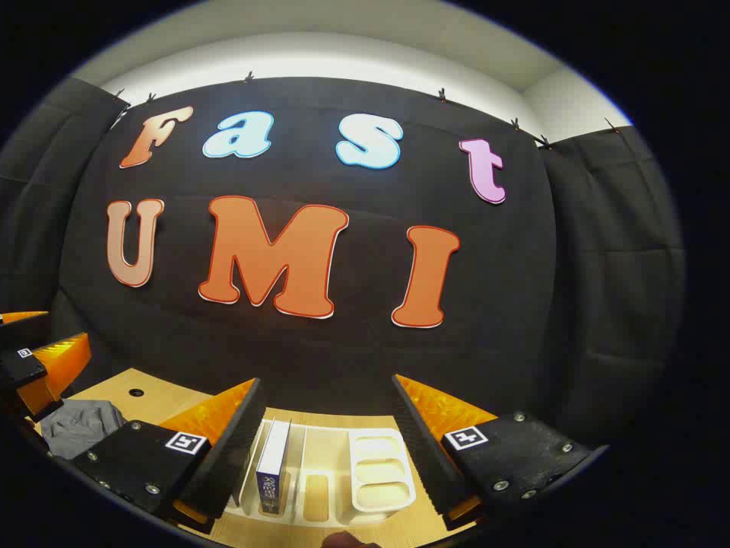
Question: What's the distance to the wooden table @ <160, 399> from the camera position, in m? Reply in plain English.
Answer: In this image, the depth of the wooden table @ <160, 399> is roughly 0.465 m.

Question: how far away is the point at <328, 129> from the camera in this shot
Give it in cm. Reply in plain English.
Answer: The depth of the point at <328, 129> is 59.3 cm.

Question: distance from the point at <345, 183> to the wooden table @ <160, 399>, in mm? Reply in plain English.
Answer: A straight line from the point at <345, 183> to the wooden table @ <160, 399> would be 940 mm long.

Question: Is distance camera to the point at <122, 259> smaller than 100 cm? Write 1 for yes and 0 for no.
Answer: 1

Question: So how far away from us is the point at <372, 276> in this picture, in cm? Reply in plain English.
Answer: The point at <372, 276> is at a depth of 62.7 cm.

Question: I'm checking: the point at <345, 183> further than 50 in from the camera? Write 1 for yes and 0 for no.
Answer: 0

